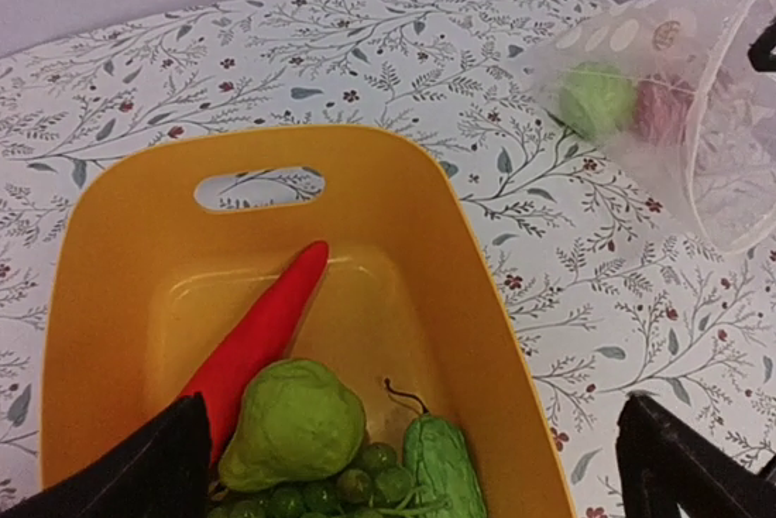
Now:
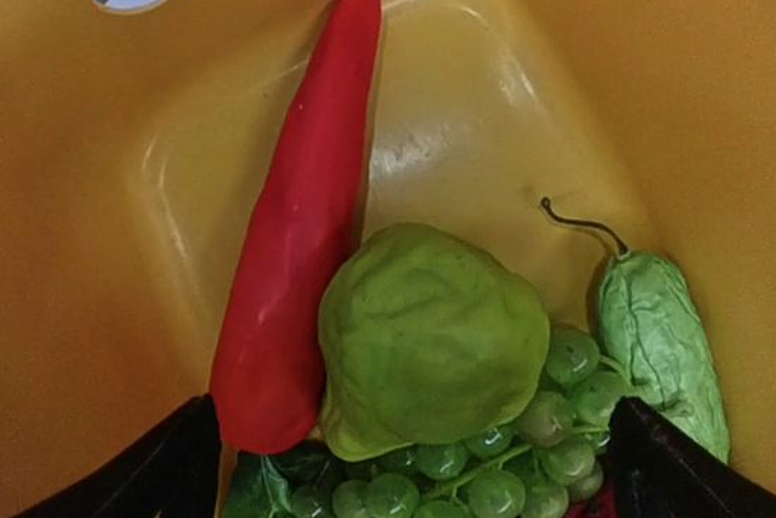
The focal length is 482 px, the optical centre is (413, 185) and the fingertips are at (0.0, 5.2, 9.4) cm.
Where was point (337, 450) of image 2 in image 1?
[227, 479]
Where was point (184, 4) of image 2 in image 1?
[225, 220]
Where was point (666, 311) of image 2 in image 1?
[441, 442]
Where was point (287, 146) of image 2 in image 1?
[256, 308]
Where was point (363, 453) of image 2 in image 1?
[242, 486]
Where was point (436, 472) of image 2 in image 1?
[282, 509]
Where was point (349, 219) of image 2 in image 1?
[275, 356]
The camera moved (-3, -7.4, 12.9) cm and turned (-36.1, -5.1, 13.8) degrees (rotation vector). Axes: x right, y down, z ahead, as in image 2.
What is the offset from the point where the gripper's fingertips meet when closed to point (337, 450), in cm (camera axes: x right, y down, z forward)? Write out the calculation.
Match in image 1: (227, 479)
Lens distortion: too large to triangulate
Depth by eye ~ 14.2 cm
Right of the camera ~ -2.5 cm
Down from the camera ~ 8.8 cm
Offset = (right, down, depth) - fingertips = (-2.5, 8.8, 14.2) - (0.0, 5.2, 9.4) = (-2.5, 3.6, 4.8) cm
Would the fingertips close on that exact spot? no
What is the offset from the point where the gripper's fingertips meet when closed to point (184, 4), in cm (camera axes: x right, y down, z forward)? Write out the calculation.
Match in image 1: (225, 220)
Lens distortion: too large to triangulate
Depth by eye ~ 13.9 cm
Right of the camera ~ -7.6 cm
Down from the camera ~ -6.0 cm
Offset = (right, down, depth) - fingertips = (-7.6, -6.0, 13.9) - (0.0, 5.2, 9.4) = (-7.6, -11.2, 4.5) cm
Would the fingertips close on that exact spot? no
